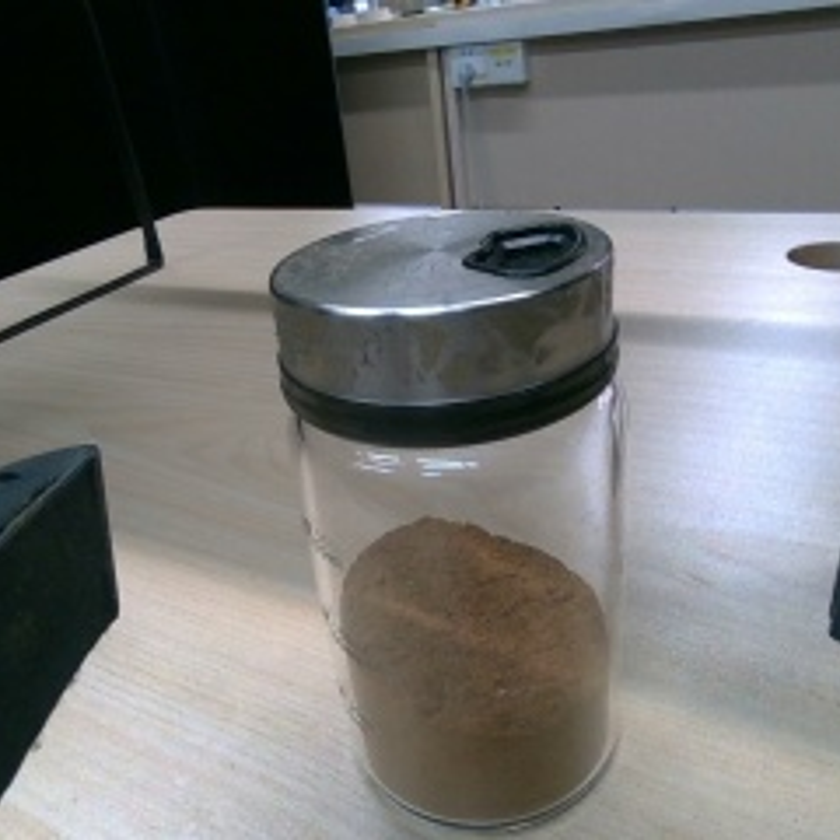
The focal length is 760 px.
Give me the depth of the plastic-wrapped metal lid. [m] Digits only.
=> 0.102
What width must the gripper clear to close on the plastic-wrapped metal lid, in m? Digits only.
=> 0.050
